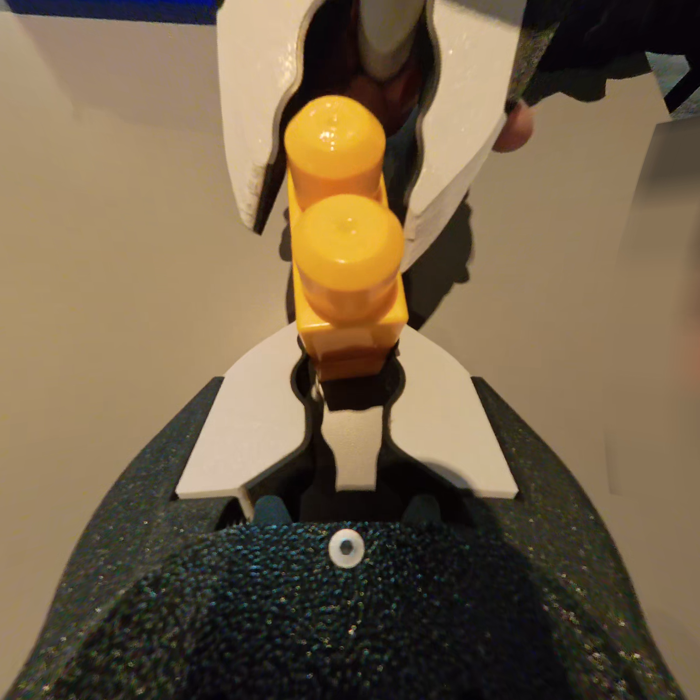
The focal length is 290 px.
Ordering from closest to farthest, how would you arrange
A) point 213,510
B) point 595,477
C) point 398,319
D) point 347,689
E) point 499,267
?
point 347,689
point 213,510
point 398,319
point 595,477
point 499,267

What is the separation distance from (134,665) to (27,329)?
0.19m

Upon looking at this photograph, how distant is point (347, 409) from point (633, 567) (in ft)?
0.48

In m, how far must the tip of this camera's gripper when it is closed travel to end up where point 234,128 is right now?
0.09

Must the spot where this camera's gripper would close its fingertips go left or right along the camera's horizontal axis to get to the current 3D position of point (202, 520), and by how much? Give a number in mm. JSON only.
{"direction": "left", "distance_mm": 28}

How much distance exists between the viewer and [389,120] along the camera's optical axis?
13.9 cm

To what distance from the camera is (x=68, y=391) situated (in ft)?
0.48

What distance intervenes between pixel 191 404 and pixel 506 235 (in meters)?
0.19

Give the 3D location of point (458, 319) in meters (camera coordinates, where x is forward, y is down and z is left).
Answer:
(0.165, -0.017, -0.061)

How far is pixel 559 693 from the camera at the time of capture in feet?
0.12

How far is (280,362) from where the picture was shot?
0.328 ft

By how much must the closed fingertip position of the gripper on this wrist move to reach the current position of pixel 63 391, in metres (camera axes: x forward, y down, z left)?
(0.003, 0.030, 0.143)

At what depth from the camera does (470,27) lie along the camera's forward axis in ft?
0.27

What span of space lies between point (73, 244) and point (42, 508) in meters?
0.14

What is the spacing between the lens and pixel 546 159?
0.656 feet

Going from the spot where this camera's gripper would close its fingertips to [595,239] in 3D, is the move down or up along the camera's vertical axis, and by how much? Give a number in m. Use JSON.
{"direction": "up", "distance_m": 0.059}

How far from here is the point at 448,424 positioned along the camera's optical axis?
7.9cm

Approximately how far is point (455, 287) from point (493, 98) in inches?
3.73

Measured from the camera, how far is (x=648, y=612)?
0.13m

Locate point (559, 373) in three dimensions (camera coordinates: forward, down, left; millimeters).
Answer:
(157, 12, -112)

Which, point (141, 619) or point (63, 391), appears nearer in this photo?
point (141, 619)

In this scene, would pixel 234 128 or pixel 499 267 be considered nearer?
pixel 234 128

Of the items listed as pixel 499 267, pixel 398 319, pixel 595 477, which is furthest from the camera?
pixel 499 267

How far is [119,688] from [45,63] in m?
0.36

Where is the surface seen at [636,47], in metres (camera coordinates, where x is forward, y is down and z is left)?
(0.226, -0.232, -0.220)

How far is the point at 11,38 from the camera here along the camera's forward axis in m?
0.22

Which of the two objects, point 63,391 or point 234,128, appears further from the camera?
point 63,391
